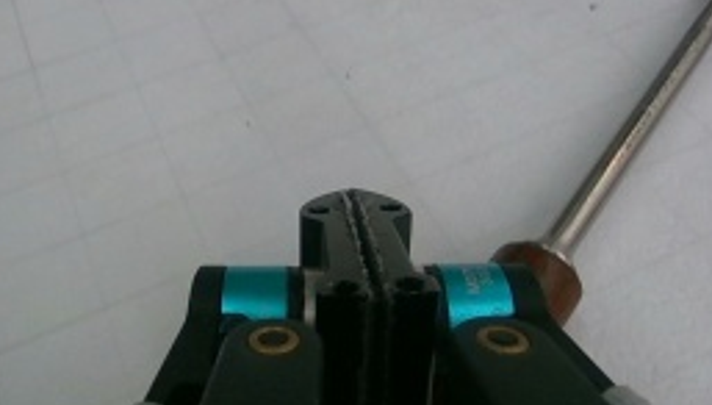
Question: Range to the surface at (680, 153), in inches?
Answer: 5.7 in

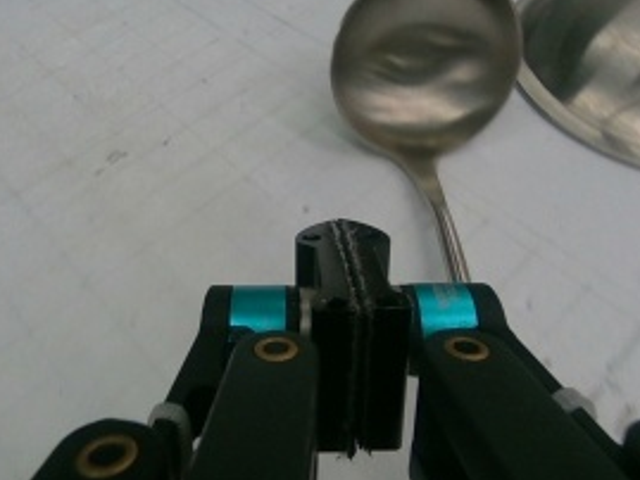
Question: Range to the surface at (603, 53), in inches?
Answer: 9.0 in

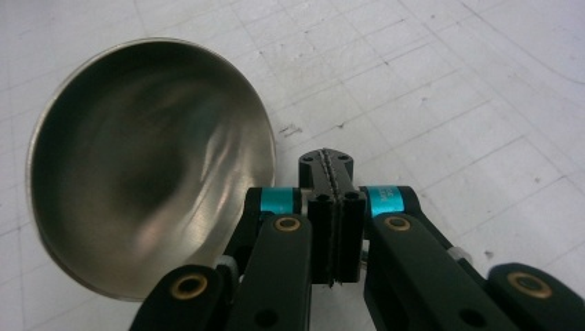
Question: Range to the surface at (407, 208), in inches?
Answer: 3.0 in

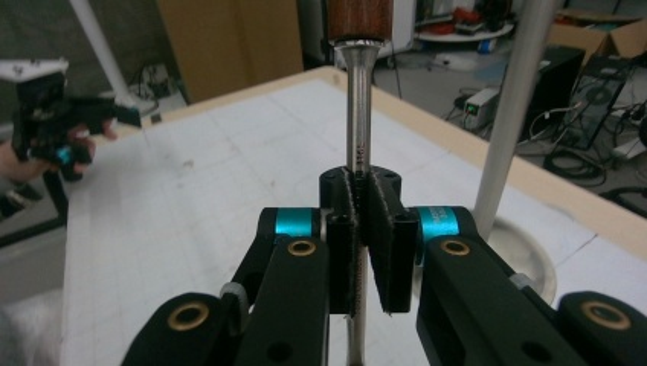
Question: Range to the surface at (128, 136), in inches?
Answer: 24.2 in

